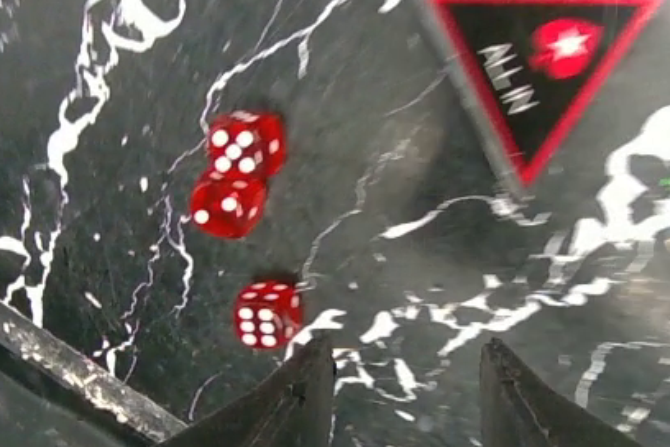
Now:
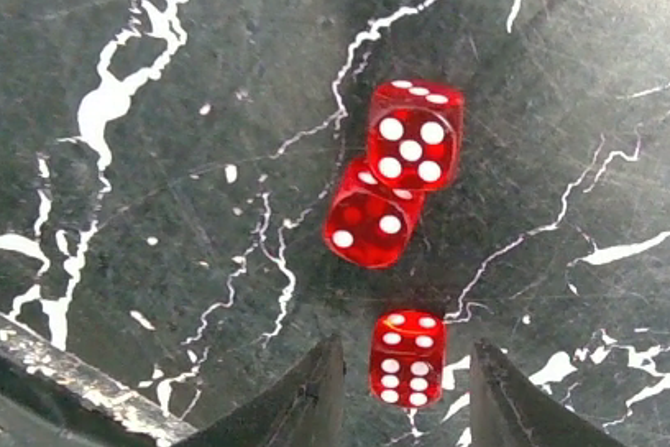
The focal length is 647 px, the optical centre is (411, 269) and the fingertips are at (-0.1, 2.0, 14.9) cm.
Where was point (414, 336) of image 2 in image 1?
[267, 295]
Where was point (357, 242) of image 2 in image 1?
[211, 219]
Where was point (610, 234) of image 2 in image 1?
[396, 214]
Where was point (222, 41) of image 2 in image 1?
[131, 95]
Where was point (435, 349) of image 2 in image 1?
[281, 304]
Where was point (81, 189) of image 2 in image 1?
[50, 201]
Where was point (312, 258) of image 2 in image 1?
[202, 244]
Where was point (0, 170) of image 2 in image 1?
out of view
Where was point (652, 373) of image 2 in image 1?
[453, 327]
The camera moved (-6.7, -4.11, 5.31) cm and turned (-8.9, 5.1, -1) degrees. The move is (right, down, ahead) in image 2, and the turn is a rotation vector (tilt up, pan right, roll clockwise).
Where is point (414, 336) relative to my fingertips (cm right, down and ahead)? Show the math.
Match in image 1: (267, 295)
Lens distortion: small
Corrected for the turn = (267, 295) rotated by (8.9, -5.1, 1) degrees = (204, 190)
Parallax in x = 204 − 414 = -210 px
Pixels from centre = 204 − 411 = -207 px
Depth = (focal length × move right − pixels from centre × move ahead) ÷ parallax = (647 × (-6.7) − (-207) × 5.31) ÷ (-210) = (-4334.9 − (-1099.17)) ÷ (-210) = -3235.73 ÷ (-210) = 15.4 cm
Right of the camera = (x − centre x) × depth ÷ focal length = (414 − 411) × 15.4 ÷ 647 = 0.1 cm
Down from the camera = (y − centre y) × depth ÷ focal length = (336 − 269) × 15.4 ÷ 647 = 1.6 cm
Offset = (right, down, depth) − fingertips = (0.1, 1.6, 15.4) − (-0.1, 2.0, 14.9) = (0.2, -0.4, 0.5) cm
Between the fingers? maybe
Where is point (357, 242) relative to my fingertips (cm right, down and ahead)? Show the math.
Match in image 1: (211, 219)
Lens distortion: small
Corrected for the turn = (211, 219) rotated by (8.9, -5.1, 1) degrees = (142, 108)
Parallax in x = 142 − 357 = -215 px
Pixels from centre = 142 − 411 = -269 px
Depth = (focal length × move right − pixels from centre × move ahead) ÷ parallax = (647 × (-6.7) − (-269) × 5.31) ÷ (-215) = (-4334.9 − (-1428.39)) ÷ (-215) = -2906.51 ÷ (-215) = 13.5 cm
Right of the camera = (x − centre x) × depth ÷ focal length = (357 − 411) × 13.5 ÷ 647 = -1.1 cm
Down from the camera = (y − centre y) × depth ÷ focal length = (242 − 269) × 13.5 ÷ 647 = -0.6 cm
Offset = (right, down, depth) − fingertips = (-1.1, -0.6, 13.5) − (-0.1, 2.0, 14.9) = (-1.0, -2.6, -1.4) cm
Between the fingers? no
